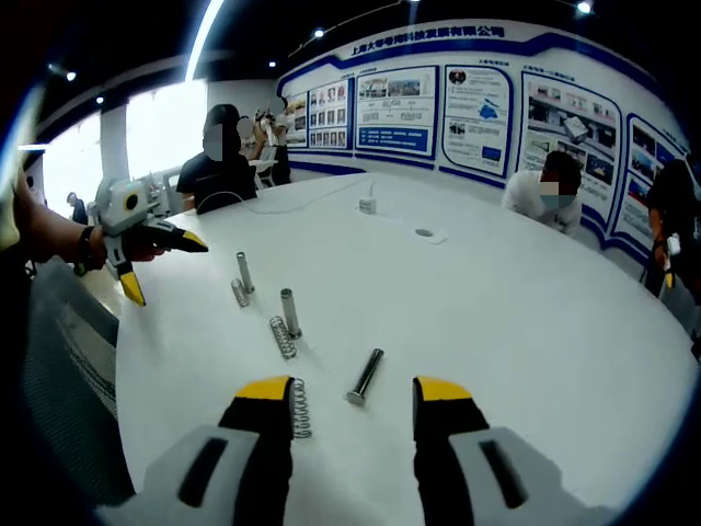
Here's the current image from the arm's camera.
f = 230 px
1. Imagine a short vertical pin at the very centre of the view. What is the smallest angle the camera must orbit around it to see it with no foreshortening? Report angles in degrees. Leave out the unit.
31
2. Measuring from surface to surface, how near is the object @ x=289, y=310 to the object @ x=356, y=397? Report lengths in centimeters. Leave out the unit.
7.8
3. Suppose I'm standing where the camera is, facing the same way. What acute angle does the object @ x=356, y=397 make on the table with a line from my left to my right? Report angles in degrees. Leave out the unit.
63
